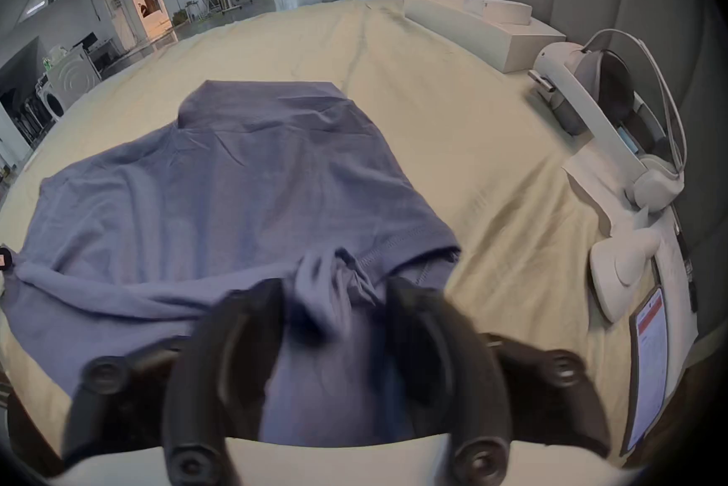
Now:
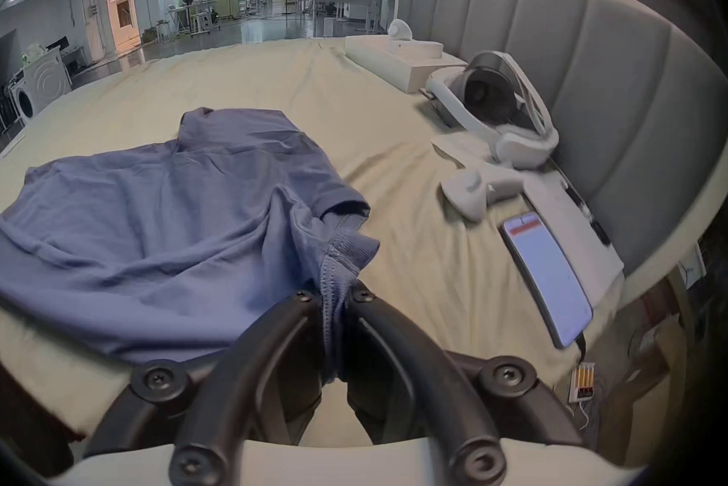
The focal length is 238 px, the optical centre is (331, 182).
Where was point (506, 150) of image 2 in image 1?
[648, 192]
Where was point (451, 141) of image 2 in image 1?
[584, 168]
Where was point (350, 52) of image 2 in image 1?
[411, 12]
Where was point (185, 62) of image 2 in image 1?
[203, 42]
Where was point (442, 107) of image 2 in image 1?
[564, 104]
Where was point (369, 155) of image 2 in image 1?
[493, 206]
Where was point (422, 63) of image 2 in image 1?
[521, 31]
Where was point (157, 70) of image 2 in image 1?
[173, 54]
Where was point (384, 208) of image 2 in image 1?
[521, 329]
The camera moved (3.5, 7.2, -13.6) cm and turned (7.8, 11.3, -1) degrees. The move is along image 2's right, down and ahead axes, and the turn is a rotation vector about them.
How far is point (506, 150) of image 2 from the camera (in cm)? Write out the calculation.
In image 1: (648, 192)
Lens distortion: too large to triangulate
Estimated depth ≈ 26.9 cm
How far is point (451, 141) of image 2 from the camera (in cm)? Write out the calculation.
In image 1: (584, 168)
Lens distortion: too large to triangulate
Estimated depth ≈ 32.3 cm
